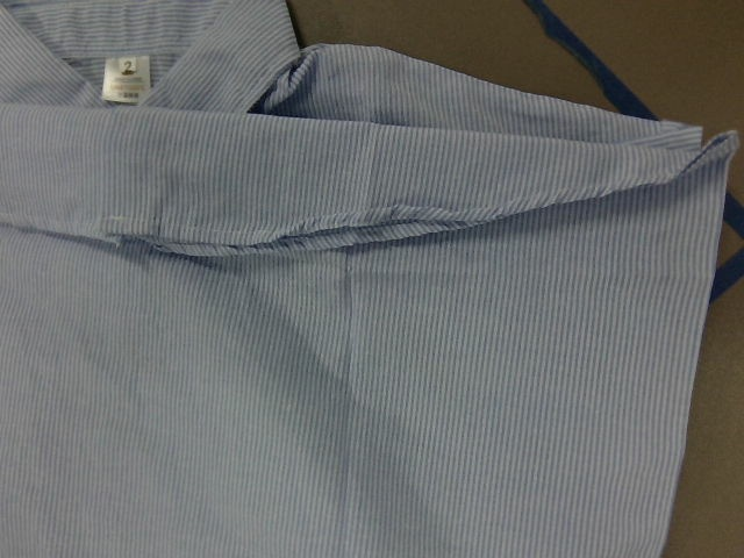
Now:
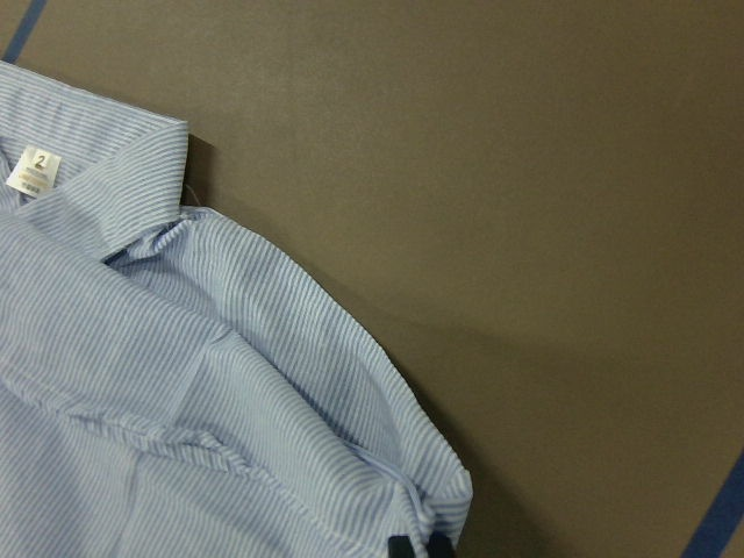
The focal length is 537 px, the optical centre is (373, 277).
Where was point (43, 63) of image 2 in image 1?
out of view
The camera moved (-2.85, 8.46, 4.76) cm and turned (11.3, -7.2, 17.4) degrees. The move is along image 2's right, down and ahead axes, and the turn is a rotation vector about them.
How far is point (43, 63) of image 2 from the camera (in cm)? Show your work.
Same point in image 1: out of view, so can't triangulate
Depth ≈ 28.9 cm
